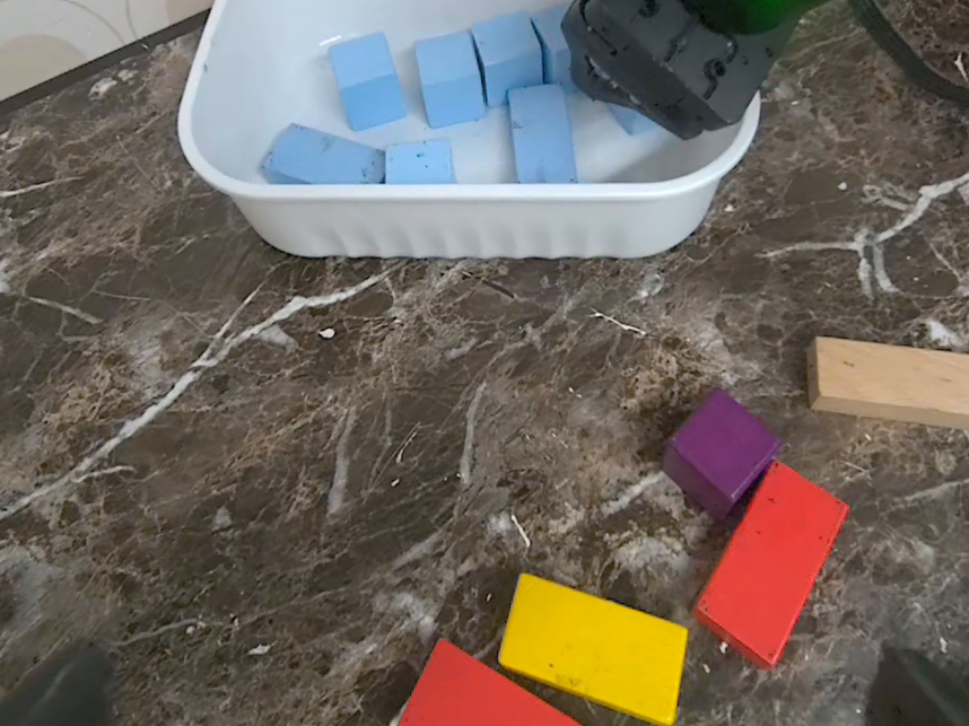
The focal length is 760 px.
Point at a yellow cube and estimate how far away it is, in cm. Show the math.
Pixel: (585, 645)
Edges: (509, 620), (679, 678)
Apparent size = √((679 - 509)² + (678 - 620)²) = 180 px
True size ≈ 5.9 cm
Depth = focal length × true size / apparent size = 760 × 5.9 / 180 = 24.9 cm
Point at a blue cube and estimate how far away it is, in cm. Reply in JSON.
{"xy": [367, 80], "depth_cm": 37.3}
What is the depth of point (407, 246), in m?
0.335
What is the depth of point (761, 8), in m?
0.238
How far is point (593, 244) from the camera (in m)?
0.331
